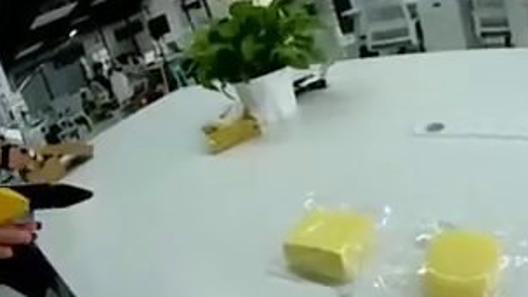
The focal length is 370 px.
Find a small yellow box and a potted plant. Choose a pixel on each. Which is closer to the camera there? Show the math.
Small yellow box: at (327, 249), depth ≈ 38.9 cm
Potted plant: at (249, 52), depth ≈ 76.7 cm
Compare the depths: 38.9 < 76.7
Closer: small yellow box
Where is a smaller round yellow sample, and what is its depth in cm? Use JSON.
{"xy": [461, 266], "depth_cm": 30.2}
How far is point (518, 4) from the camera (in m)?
2.15
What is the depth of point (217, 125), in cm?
86.9
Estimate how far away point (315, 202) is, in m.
0.56
